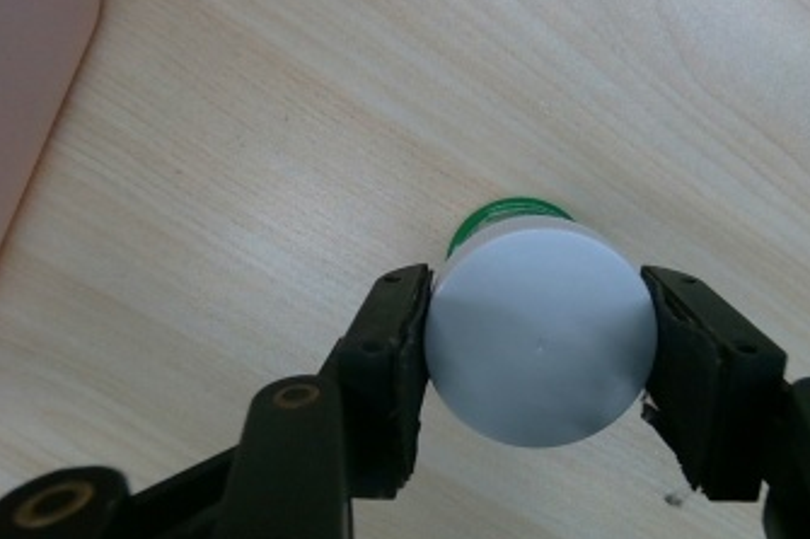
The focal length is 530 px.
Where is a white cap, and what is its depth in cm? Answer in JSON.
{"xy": [540, 327], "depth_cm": 8.6}
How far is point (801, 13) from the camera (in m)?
0.127
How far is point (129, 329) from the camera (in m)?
0.144
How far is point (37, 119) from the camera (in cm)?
12.6
